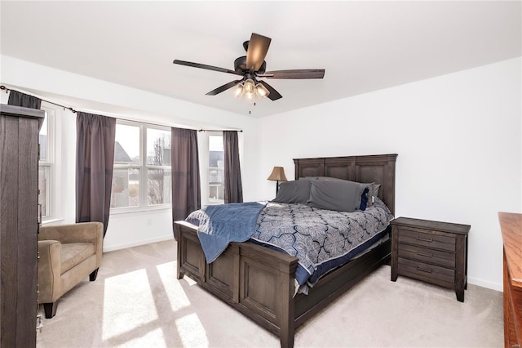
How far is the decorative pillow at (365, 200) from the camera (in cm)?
320.1
